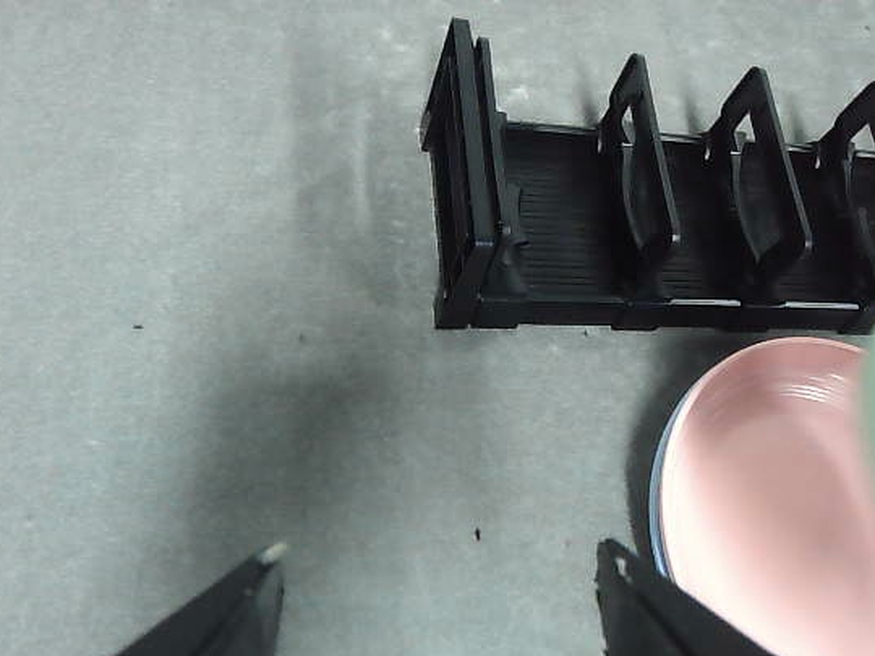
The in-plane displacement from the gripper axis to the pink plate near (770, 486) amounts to 163mm right and 103mm down.
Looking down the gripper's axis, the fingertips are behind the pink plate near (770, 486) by 223mm.
